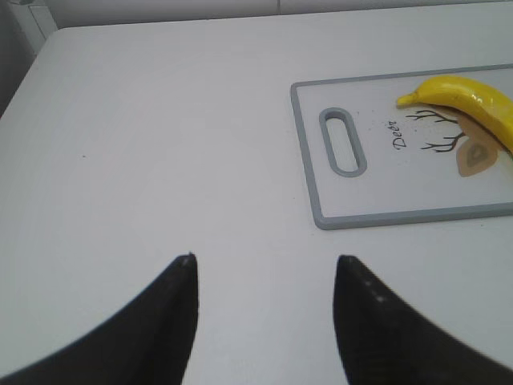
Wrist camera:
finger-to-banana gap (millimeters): 432
